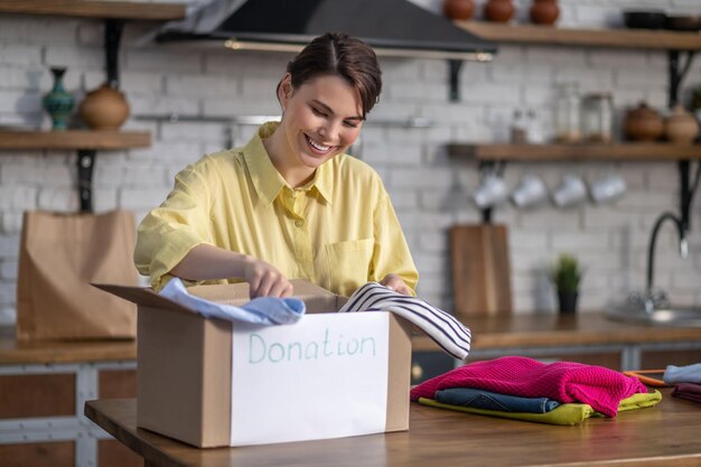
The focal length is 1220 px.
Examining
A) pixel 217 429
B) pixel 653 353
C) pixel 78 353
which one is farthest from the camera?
pixel 653 353

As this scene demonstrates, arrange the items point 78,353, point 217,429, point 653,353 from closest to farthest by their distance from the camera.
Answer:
1. point 217,429
2. point 78,353
3. point 653,353

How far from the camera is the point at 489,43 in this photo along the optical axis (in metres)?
4.04

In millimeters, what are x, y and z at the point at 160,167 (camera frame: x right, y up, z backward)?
(-655, 228, -4219)

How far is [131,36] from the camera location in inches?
164

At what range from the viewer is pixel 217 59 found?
427 centimetres

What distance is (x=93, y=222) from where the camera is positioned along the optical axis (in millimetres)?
3846

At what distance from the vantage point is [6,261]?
406 cm

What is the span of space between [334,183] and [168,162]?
1.84 m

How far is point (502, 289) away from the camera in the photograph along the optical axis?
459cm

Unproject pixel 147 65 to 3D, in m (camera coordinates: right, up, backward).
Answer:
(-0.70, 0.58, -4.20)

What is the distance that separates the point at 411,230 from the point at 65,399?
1503 mm

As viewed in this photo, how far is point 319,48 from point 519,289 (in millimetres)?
2605

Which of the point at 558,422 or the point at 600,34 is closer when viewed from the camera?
the point at 558,422

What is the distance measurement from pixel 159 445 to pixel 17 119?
8.08ft

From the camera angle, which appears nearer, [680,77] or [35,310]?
[35,310]

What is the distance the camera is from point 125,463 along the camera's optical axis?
11.9 feet

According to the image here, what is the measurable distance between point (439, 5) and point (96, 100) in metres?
1.33

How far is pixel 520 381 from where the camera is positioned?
2.18 metres

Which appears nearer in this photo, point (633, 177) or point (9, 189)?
point (9, 189)

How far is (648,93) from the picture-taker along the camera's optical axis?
486cm

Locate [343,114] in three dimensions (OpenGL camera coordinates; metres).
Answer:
(-0.01, 0.22, -2.24)

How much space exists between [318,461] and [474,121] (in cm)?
302
